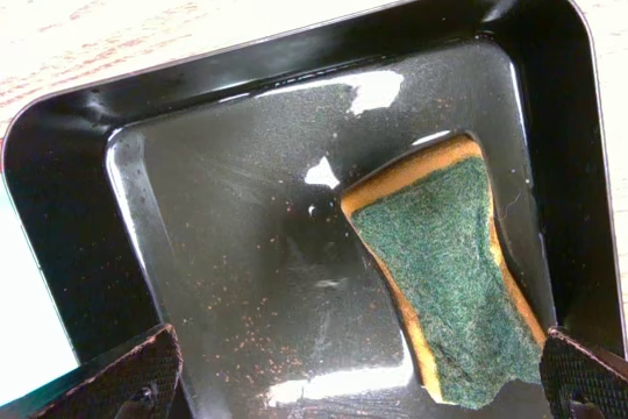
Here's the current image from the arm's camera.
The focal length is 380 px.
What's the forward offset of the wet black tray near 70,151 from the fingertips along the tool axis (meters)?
0.062 meters
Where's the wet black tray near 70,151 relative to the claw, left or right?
Left
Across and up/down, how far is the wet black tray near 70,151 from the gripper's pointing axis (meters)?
Left by 0.107 meters, up by 0.032 meters
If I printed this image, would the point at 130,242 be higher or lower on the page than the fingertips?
Higher
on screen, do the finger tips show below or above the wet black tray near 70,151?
Below
